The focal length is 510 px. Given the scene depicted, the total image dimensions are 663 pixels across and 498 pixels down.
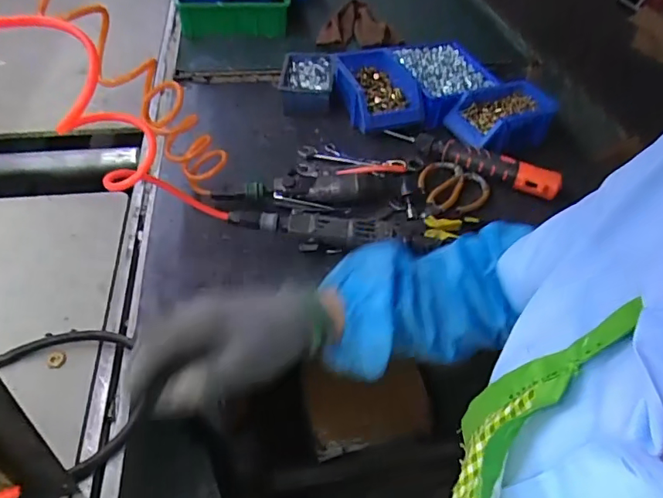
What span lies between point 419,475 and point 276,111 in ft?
2.337

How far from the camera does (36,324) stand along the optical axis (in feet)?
1.873

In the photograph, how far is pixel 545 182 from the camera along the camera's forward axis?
73.2 centimetres

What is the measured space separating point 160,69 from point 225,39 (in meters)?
0.161

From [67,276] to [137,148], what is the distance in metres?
0.313

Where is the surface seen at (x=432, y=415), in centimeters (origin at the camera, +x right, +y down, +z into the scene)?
(22.3, 36.8, 111.9)

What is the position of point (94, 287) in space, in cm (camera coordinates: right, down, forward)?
(-28.9, 4.7, 61.8)

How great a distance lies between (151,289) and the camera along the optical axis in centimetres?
59.4

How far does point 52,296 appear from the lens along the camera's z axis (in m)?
0.601

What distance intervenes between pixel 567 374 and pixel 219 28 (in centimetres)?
106.5

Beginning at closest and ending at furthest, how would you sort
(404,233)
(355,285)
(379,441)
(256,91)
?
1. (355,285)
2. (404,233)
3. (256,91)
4. (379,441)

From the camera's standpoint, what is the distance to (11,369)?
0.527 meters

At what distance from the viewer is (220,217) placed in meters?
0.649

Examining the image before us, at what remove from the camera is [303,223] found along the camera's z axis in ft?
2.106

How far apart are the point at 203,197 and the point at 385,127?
326 mm

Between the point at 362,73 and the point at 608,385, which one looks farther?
the point at 362,73

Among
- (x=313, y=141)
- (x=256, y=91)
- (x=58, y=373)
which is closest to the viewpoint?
(x=58, y=373)

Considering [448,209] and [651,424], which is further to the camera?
[448,209]

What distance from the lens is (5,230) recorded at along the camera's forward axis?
0.677 metres

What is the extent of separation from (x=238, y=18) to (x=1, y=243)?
695mm

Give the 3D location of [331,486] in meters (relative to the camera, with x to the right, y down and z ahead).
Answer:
(0.001, 0.414, 0.882)

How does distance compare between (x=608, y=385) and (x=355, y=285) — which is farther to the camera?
(x=355, y=285)

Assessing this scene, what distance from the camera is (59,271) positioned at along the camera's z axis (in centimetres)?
62.7
